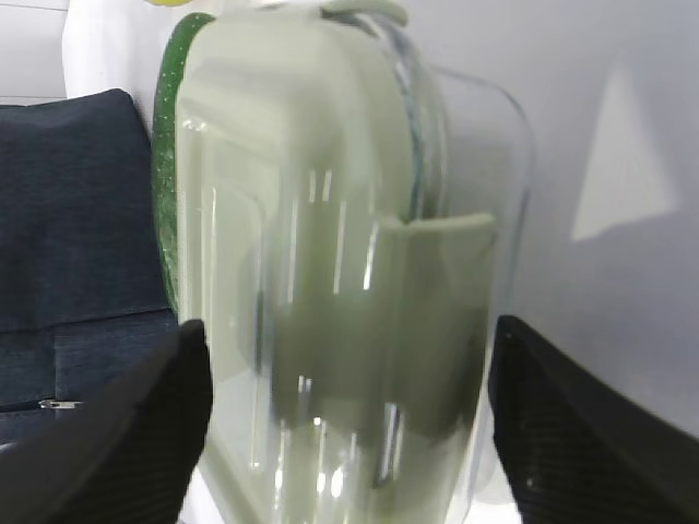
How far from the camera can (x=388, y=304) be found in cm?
10.3

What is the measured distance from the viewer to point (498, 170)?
136mm

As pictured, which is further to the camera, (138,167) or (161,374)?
(138,167)

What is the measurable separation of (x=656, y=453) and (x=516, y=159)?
7.7 centimetres

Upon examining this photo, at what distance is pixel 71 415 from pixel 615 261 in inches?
4.09

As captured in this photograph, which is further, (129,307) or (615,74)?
(129,307)

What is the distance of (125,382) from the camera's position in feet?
0.300

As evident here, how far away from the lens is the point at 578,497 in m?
0.080

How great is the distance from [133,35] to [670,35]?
45.0 cm

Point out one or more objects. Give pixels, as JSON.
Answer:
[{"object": "lunch box", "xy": [329, 218]}]

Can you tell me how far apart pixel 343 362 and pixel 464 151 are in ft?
0.226

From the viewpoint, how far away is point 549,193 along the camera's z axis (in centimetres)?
12.4

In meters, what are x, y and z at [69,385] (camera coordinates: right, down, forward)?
(-0.174, 0.088, 0.332)

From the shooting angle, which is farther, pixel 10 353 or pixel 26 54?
pixel 26 54

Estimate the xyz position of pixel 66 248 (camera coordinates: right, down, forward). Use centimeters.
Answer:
(-17.7, 0.3, 33.4)

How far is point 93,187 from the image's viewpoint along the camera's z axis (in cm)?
36.5

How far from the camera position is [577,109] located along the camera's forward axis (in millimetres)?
116

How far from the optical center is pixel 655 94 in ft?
0.334
